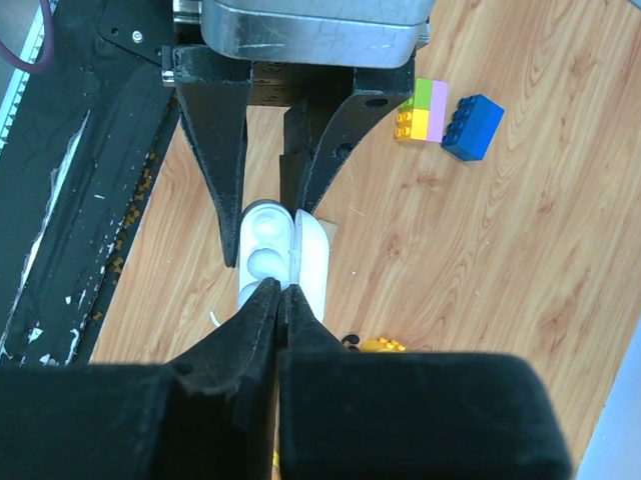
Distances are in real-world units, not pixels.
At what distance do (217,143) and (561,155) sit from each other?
0.554 metres

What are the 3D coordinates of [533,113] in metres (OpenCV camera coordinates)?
(0.266, -0.159, 0.549)

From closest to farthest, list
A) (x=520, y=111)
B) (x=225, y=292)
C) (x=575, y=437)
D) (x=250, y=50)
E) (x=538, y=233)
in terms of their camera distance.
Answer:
(x=250, y=50), (x=225, y=292), (x=520, y=111), (x=538, y=233), (x=575, y=437)

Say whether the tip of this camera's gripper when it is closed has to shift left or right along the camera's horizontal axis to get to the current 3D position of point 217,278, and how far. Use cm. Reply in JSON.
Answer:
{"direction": "left", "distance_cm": 9.4}

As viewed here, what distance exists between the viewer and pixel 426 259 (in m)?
0.527

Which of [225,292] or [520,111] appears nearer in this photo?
[225,292]

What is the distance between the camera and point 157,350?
43.7cm

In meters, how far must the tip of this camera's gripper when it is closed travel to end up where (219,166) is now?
0.052

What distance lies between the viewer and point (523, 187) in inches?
22.04

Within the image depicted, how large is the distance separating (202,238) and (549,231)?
449 millimetres

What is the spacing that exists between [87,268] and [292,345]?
1.264 feet

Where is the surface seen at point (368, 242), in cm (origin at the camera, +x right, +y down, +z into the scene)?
(5.4, 0.3, 49.9)

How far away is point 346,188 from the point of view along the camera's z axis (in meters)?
0.481

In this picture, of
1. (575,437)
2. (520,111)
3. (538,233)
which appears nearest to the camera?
(520,111)

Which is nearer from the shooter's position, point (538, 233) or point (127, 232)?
point (127, 232)

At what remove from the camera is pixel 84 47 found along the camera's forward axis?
37.4 centimetres

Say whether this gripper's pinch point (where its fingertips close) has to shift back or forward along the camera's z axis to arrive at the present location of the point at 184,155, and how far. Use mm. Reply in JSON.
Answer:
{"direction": "forward", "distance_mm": 270}

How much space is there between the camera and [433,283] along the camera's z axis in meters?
0.535

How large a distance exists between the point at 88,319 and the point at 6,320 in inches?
2.76

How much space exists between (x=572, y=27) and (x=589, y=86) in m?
0.078

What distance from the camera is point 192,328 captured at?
0.445 metres

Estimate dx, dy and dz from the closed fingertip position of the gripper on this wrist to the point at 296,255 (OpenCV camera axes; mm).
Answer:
(4, -11, 32)

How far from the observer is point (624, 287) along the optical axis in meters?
0.643

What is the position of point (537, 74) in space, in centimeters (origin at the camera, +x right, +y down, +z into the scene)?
(26.9, -20.6, 54.4)

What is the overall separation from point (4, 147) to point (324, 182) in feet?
1.122

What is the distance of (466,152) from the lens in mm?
491
